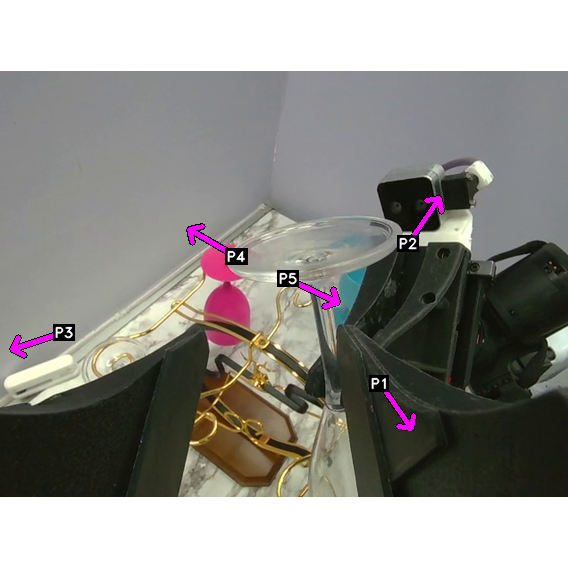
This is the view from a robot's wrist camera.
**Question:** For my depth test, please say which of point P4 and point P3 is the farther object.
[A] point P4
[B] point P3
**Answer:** [A] point P4

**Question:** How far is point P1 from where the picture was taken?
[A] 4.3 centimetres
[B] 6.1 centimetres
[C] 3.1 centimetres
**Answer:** [B] 6.1 centimetres

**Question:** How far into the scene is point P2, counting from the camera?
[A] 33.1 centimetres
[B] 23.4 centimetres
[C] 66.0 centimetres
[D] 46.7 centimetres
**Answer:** [B] 23.4 centimetres

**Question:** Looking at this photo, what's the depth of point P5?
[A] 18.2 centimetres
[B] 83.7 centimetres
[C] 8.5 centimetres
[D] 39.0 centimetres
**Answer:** [B] 83.7 centimetres

